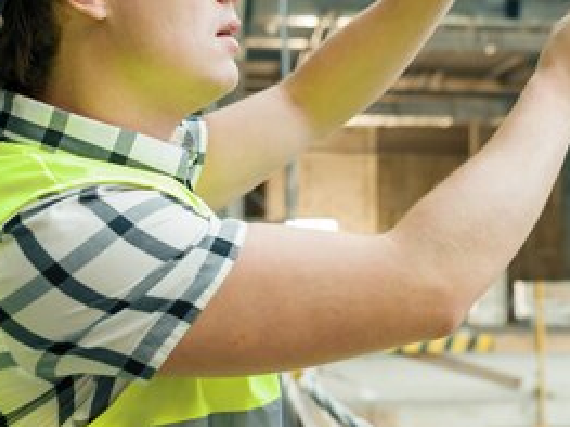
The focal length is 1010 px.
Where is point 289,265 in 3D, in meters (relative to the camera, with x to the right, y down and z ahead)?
(0.01, 0.06, 1.15)

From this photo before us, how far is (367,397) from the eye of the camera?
854 centimetres

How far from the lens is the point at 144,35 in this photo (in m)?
1.37

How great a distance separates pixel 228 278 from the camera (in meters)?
1.14

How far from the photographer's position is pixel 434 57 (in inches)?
658

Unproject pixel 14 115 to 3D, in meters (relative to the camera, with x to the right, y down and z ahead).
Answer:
(-0.35, -0.13, 1.39)

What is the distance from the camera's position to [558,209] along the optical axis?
21.7m

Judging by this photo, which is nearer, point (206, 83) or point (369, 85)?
point (206, 83)

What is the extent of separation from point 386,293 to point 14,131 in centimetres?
57

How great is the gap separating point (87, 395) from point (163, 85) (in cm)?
42

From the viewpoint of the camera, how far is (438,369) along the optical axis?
1054 cm

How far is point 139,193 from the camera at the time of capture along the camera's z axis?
1.18m

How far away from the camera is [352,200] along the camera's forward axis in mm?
22698

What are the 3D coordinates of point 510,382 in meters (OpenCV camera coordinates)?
(2.04, 1.54, 9.09)

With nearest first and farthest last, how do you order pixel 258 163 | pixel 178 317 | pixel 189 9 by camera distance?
pixel 178 317
pixel 189 9
pixel 258 163

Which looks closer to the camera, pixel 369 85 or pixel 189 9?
pixel 189 9

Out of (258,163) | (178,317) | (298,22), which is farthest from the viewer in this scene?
(298,22)

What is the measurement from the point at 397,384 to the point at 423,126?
1367 cm

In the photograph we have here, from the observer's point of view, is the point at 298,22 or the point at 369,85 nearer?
the point at 369,85

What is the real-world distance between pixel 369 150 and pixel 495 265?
21.6m

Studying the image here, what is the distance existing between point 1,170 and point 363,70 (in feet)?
3.11

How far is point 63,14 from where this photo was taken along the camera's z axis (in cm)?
140

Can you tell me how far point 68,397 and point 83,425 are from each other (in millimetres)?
44
